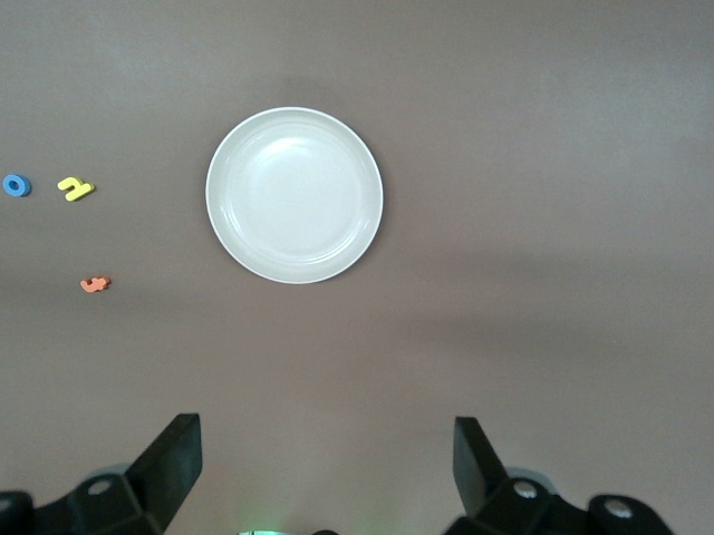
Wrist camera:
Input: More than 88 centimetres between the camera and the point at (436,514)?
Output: No
